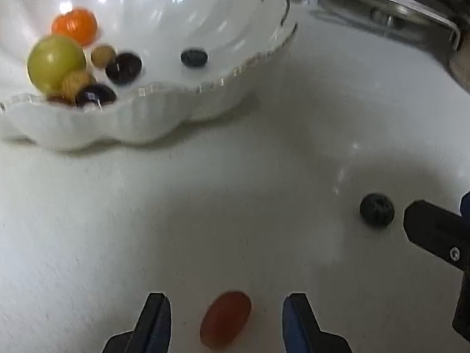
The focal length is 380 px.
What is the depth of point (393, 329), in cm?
17.4
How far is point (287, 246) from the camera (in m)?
0.205
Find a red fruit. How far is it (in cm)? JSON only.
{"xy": [226, 319], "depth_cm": 16.2}
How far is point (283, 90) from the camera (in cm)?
30.8
